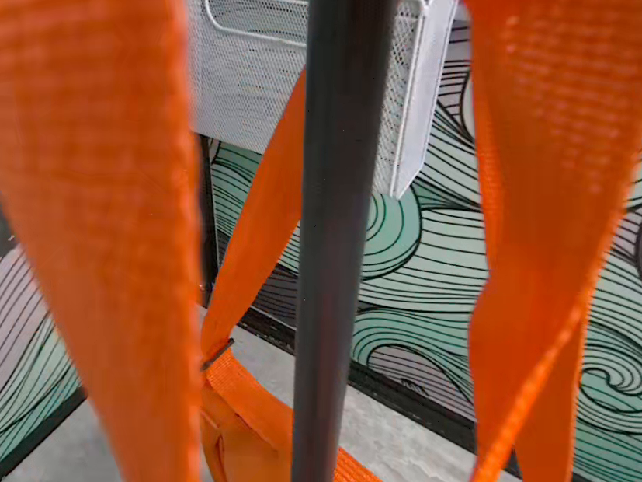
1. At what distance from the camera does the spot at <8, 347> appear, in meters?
0.533 m
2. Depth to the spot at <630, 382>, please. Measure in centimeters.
59.3 cm
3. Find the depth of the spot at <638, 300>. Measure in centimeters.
55.1 cm
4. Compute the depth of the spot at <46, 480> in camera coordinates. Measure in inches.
21.0 in
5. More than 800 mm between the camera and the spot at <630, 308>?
No
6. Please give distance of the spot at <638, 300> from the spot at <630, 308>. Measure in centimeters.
1.0 cm
